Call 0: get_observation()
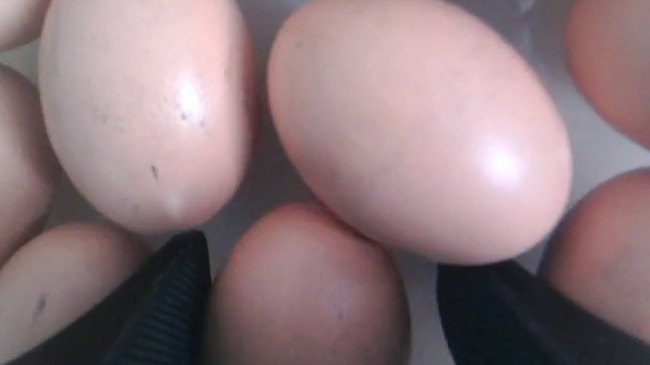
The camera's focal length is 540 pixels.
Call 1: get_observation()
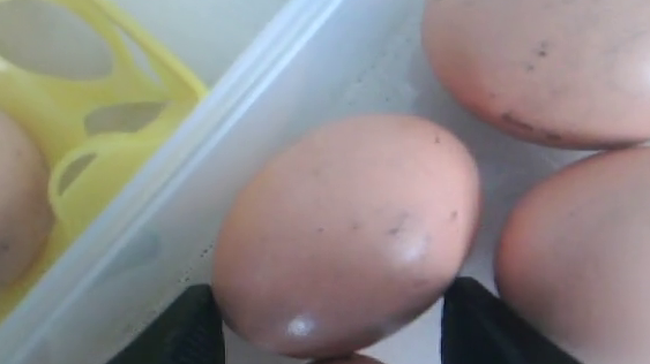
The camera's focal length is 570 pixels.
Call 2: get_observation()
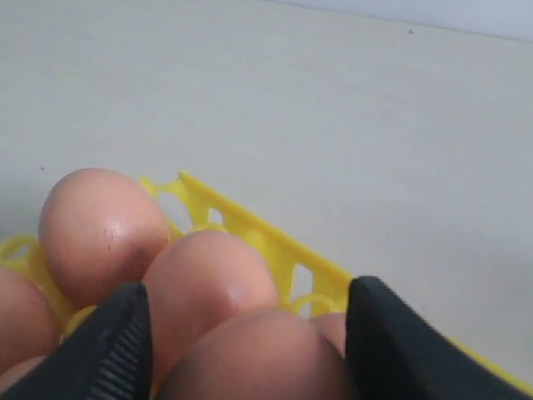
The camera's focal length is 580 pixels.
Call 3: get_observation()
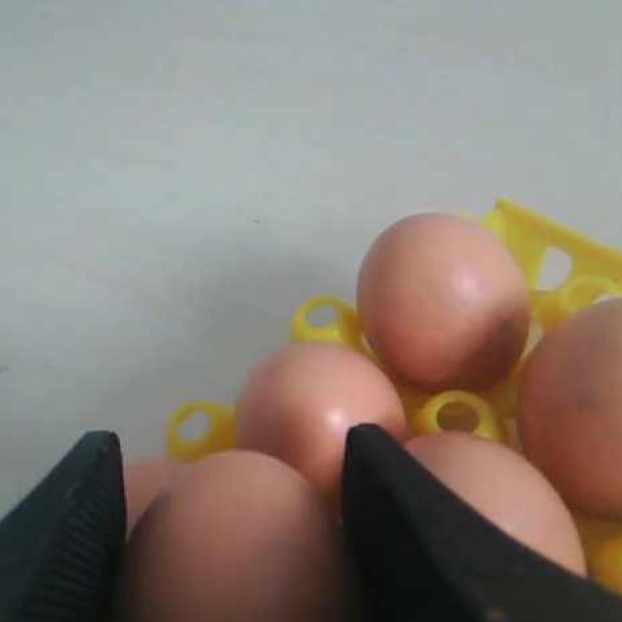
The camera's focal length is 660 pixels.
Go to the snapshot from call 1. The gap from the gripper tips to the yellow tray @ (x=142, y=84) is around 7.0 cm.
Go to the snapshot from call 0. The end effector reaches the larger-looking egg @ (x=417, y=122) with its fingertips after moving 1.3 cm right, 4.5 cm up and 2.8 cm back.
